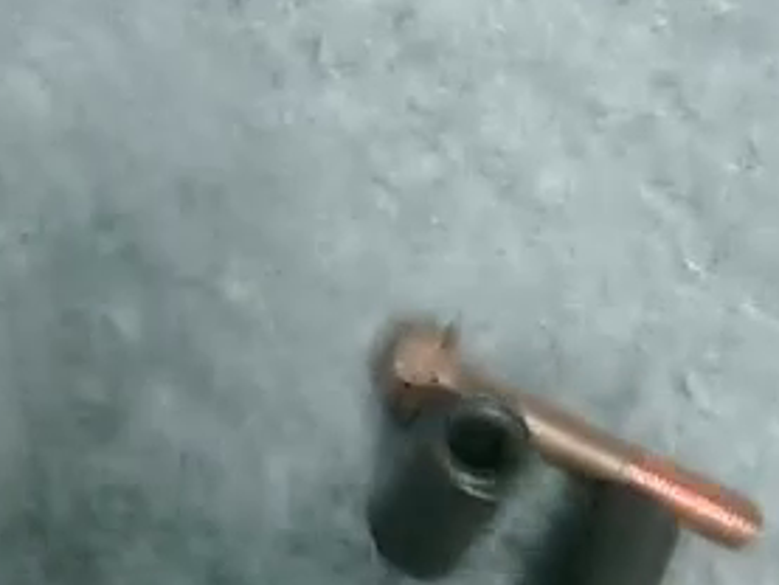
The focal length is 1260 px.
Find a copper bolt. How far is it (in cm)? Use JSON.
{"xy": [423, 367], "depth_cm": 21.8}
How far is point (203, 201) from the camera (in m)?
0.236
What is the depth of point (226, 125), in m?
0.246
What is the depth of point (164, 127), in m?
0.243
